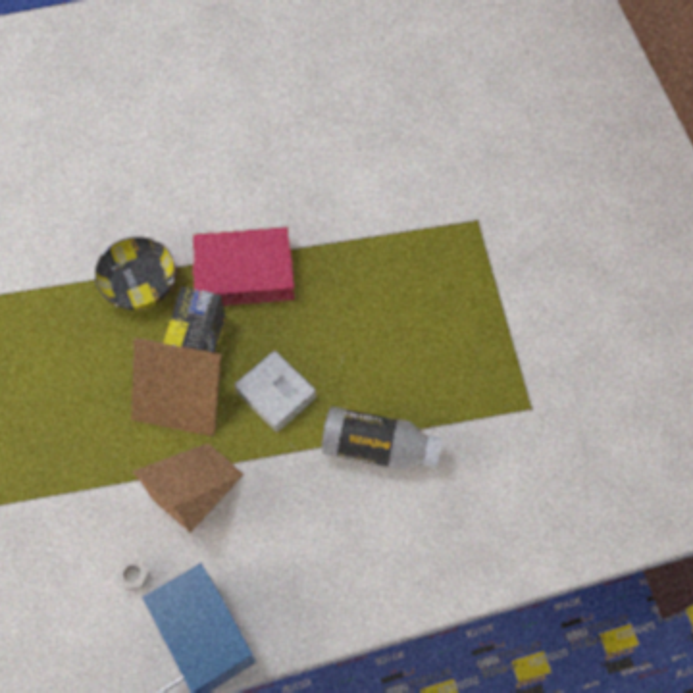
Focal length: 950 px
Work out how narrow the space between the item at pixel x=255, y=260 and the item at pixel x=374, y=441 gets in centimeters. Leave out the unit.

14.0

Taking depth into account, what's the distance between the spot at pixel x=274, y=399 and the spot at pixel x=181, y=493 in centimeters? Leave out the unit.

14.8

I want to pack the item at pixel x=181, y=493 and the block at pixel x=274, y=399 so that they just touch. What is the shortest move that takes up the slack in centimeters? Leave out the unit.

5.3

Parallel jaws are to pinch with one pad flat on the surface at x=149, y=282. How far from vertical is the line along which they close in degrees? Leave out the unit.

0

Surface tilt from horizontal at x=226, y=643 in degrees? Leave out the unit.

0

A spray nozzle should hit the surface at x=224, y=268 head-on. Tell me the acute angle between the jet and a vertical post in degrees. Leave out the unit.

0

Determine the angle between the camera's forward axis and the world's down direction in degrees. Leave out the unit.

25

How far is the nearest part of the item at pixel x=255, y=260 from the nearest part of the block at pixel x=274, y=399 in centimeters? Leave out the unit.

6.8

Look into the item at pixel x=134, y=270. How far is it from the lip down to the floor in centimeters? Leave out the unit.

2.5

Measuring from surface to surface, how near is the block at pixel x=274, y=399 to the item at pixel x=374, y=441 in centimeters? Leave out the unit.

2.7

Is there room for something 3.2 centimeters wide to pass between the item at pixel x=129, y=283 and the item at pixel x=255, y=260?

nope

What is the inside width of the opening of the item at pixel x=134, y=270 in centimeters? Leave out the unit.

8.1

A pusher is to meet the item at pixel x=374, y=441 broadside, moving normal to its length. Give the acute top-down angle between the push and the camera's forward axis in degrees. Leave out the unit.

12

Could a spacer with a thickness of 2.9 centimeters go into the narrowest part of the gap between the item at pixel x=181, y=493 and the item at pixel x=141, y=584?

yep

